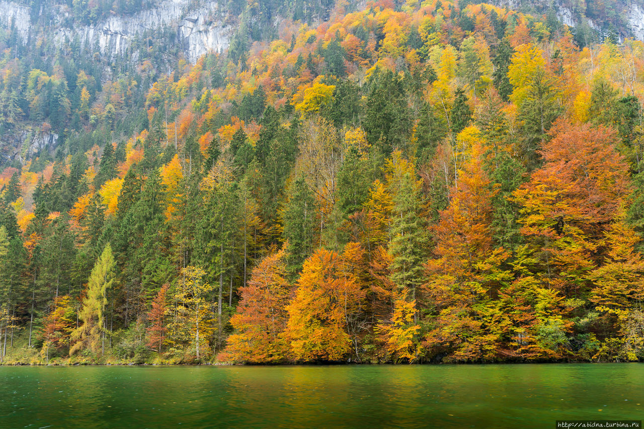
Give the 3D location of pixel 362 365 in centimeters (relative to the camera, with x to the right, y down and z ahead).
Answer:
(398, 1483, 3809)

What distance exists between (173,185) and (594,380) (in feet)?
211

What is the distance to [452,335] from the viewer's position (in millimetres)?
36500

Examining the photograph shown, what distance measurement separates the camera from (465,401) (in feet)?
52.0

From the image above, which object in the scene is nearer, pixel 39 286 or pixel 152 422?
pixel 152 422

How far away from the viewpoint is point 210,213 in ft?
172

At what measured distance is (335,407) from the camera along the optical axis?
15516 millimetres

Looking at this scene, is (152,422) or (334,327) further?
(334,327)

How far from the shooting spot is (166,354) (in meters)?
48.3

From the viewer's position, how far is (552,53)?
74188mm

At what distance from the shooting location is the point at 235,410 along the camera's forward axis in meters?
15.3

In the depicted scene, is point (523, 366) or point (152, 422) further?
point (523, 366)

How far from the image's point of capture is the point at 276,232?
183 ft

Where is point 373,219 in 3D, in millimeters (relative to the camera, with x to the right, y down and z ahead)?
(6211, 545, 46688)

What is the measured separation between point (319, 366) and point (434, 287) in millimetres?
13704

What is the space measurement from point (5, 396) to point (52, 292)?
1927 inches

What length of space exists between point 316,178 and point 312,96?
3023cm

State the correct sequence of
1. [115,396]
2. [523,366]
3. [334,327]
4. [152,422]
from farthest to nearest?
[334,327]
[523,366]
[115,396]
[152,422]

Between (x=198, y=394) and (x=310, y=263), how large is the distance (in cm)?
2270

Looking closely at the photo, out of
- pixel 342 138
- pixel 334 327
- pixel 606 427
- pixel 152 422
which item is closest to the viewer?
pixel 606 427

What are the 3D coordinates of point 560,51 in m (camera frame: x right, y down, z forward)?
(42.44, -29.13, 69.06)

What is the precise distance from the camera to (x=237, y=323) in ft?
143

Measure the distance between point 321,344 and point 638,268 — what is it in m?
29.1
